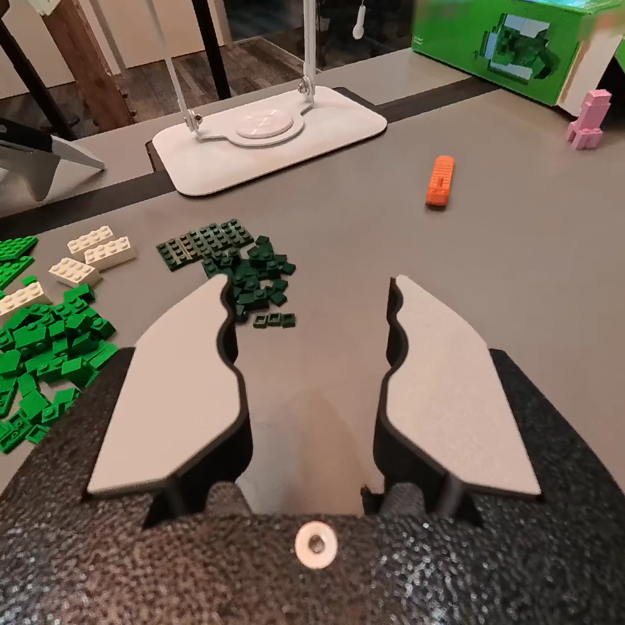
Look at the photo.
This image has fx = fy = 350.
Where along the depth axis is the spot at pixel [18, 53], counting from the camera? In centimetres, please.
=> About 130.5 cm.
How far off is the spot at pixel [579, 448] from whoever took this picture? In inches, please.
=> About 2.7 in.
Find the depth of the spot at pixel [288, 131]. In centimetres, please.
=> About 35.5 cm.
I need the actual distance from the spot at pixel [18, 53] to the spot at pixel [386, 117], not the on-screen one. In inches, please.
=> About 67.3 in.
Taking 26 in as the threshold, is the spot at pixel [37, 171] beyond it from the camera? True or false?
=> False.
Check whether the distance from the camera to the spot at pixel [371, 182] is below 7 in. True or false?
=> False.
